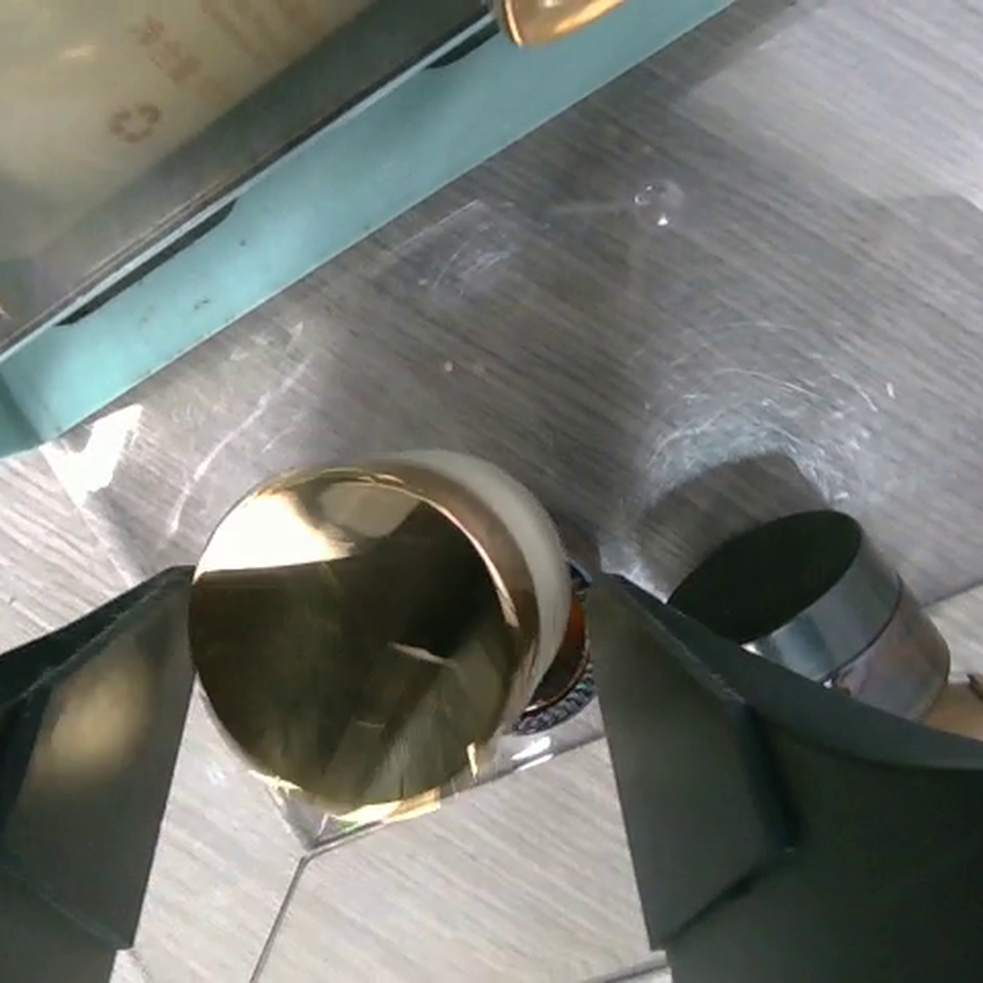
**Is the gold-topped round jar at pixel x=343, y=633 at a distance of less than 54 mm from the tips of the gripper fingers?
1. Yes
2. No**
1

